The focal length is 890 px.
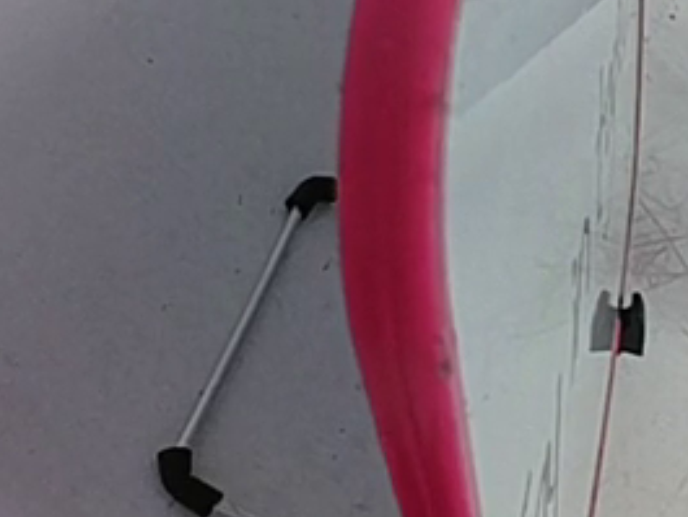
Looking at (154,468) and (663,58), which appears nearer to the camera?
(154,468)

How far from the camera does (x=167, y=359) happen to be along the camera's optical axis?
311 mm

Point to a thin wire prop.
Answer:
(242, 320)

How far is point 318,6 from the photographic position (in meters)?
0.446

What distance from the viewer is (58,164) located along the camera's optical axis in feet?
1.087

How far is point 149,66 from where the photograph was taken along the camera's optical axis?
0.376 m

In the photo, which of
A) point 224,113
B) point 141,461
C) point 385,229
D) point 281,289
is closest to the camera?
point 385,229

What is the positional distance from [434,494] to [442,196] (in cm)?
2.8

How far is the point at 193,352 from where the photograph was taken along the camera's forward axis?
31.8cm

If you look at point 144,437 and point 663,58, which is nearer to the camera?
point 144,437

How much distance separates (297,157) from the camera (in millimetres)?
387

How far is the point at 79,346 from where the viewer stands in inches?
11.76

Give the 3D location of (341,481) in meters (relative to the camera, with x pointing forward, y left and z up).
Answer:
(0.314, 0.002, -0.081)

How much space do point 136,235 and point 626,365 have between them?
0.235 metres

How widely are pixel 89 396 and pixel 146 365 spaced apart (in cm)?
2.5

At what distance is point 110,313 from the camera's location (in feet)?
1.020

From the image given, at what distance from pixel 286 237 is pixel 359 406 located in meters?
0.075

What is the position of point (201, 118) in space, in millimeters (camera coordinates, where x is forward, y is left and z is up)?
(375, 62, 59)
